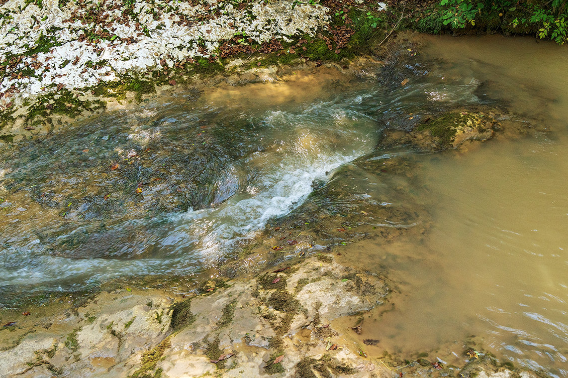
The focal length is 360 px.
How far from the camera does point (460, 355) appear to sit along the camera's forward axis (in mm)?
3102

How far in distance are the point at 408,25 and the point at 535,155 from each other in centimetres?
498

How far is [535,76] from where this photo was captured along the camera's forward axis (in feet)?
22.6

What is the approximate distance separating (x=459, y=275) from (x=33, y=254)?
16.6ft

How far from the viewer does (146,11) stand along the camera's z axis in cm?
811

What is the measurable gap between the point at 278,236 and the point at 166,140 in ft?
9.57

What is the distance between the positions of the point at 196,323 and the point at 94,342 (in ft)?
3.04

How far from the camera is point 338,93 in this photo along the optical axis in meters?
7.56

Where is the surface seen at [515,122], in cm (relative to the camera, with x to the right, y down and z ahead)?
(378, -108, 582)

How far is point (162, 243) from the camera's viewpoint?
4.69 meters

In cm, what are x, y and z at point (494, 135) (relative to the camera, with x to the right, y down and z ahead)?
(333, -84, 567)

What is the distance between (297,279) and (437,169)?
2.84 metres

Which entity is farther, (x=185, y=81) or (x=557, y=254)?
(x=185, y=81)

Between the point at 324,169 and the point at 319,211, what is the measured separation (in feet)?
4.22

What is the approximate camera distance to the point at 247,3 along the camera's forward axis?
862cm

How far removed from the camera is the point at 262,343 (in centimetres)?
314

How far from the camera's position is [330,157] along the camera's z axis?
20.0 feet

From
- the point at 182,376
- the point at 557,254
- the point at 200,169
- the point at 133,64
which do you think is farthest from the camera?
the point at 133,64

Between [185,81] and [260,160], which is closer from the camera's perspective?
[260,160]

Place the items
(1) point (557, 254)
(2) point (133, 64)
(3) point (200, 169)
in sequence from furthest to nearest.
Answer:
1. (2) point (133, 64)
2. (3) point (200, 169)
3. (1) point (557, 254)

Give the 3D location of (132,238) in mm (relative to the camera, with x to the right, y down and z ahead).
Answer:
(-1982, 645, 4768)

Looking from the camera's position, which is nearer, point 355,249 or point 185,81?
point 355,249

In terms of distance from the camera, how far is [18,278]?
14.1 feet
